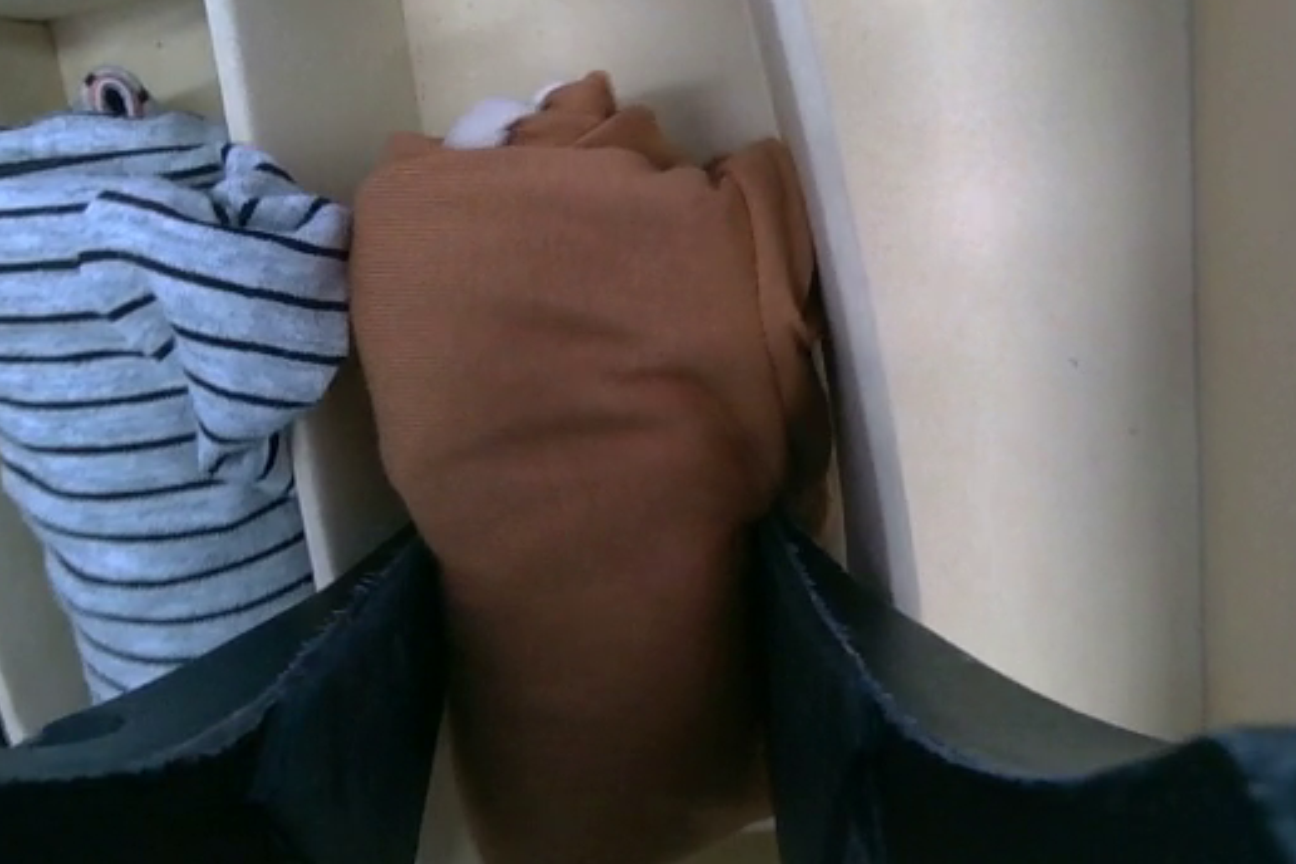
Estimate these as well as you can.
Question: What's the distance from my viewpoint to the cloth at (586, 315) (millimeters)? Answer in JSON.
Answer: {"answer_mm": 111}

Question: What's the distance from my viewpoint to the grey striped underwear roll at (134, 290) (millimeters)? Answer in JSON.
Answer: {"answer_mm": 121}

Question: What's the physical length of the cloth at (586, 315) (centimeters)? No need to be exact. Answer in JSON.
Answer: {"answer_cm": 10}

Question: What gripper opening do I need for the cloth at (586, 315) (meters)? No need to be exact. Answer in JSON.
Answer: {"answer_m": 0.05}

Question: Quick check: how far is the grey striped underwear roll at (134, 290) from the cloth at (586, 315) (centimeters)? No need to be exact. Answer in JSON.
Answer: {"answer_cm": 6}

